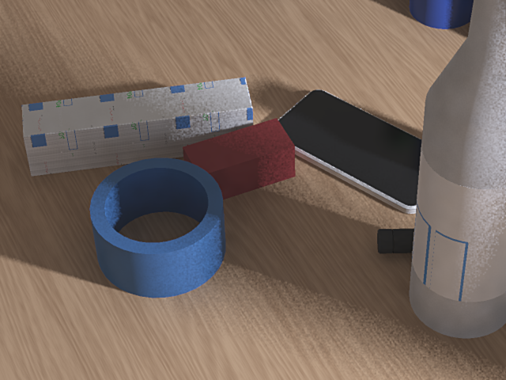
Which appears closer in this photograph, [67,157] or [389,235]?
[389,235]

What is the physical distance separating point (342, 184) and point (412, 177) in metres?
0.06

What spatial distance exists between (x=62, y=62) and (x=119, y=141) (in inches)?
5.75

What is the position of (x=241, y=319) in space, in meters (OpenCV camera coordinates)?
(-0.008, 0.093, 0.970)

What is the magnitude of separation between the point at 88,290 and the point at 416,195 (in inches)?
10.26

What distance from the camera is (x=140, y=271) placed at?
38.08 inches

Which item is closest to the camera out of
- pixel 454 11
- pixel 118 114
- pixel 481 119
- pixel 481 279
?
pixel 481 119

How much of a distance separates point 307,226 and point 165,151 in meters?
0.14

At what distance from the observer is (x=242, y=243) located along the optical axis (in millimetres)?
1022

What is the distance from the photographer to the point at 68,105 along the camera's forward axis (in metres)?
1.07

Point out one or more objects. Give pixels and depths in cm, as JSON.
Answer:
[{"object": "box", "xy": [131, 124], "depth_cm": 105.5}, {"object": "phone", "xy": [356, 147], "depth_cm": 107.9}]

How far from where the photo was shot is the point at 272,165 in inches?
41.38

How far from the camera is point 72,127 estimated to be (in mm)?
1052

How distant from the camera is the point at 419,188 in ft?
2.94

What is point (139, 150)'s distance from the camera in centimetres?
107.6

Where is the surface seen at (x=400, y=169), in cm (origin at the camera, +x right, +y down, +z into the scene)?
(11.6, -1.6, 106.0)

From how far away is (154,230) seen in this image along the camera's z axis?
103.3cm

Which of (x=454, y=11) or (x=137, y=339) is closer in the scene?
(x=137, y=339)
